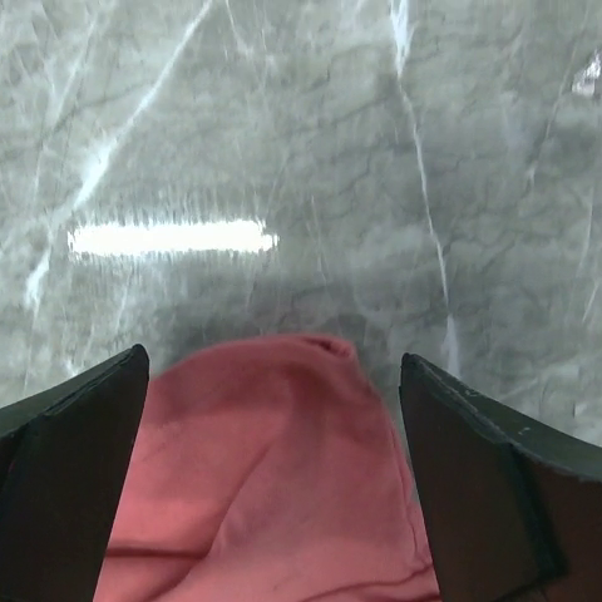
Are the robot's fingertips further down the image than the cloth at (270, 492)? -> no
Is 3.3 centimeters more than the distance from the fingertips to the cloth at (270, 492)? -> no
